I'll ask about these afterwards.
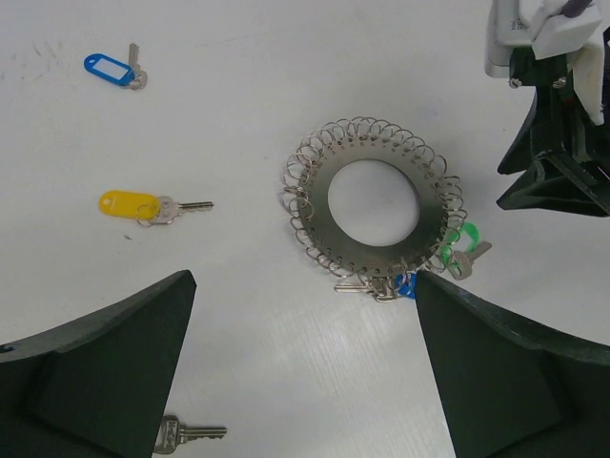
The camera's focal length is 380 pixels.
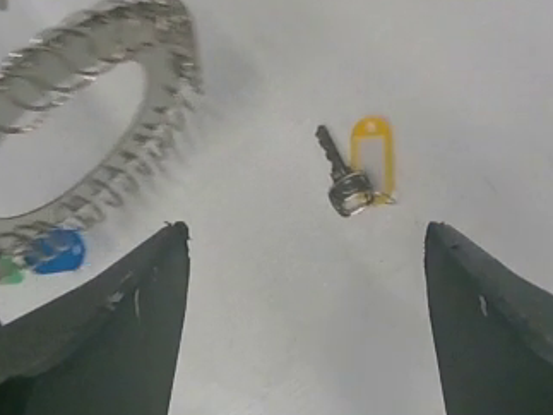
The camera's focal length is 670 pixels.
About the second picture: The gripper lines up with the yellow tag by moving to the right.
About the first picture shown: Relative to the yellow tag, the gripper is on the right.
